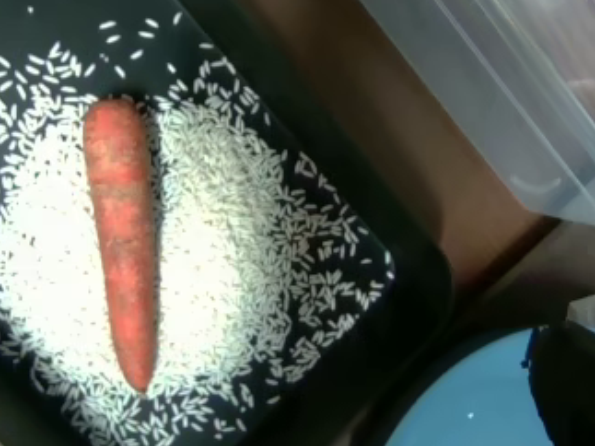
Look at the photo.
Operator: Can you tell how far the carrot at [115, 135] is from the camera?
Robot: 25.3 cm
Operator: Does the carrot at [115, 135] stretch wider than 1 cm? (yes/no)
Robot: Yes
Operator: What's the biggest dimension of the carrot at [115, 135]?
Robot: 12.9 cm
